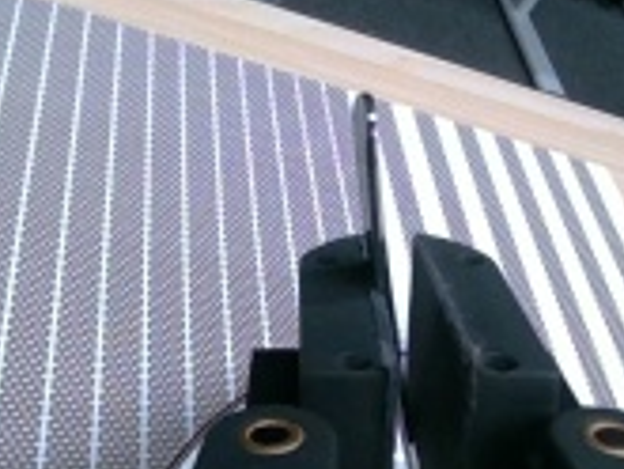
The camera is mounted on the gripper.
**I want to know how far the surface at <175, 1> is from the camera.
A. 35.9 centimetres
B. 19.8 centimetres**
A.

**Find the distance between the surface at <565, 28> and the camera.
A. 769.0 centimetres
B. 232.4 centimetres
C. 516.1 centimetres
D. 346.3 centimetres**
B.

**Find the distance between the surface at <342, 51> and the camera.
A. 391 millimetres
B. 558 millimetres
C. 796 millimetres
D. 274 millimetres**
A.

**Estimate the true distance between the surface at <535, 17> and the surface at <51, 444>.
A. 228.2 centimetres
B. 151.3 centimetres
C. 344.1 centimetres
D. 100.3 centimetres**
A.

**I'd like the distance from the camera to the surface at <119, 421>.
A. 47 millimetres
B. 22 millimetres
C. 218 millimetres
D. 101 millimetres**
C.

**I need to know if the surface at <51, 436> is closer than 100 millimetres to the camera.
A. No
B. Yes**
A.

